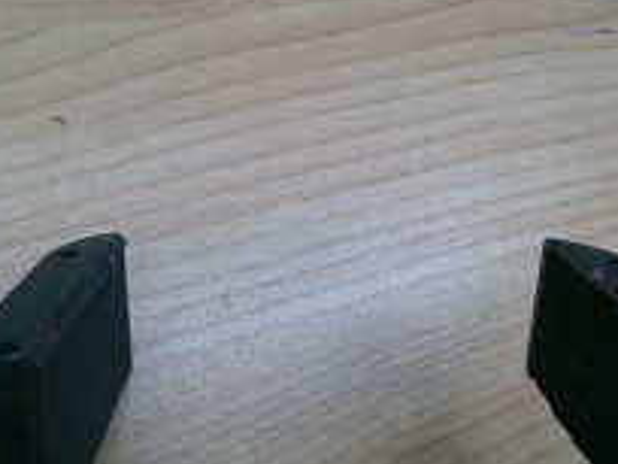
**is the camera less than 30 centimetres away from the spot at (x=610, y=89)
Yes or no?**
Yes.

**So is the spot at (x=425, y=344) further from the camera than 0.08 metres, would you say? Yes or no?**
Yes.

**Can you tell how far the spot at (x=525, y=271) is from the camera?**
Approximately 14.3 centimetres.

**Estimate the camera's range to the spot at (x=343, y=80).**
Approximately 15.8 centimetres.

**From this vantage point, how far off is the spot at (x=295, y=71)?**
Approximately 15.5 centimetres.

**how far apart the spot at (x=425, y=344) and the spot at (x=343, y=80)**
Approximately 6.7 centimetres.

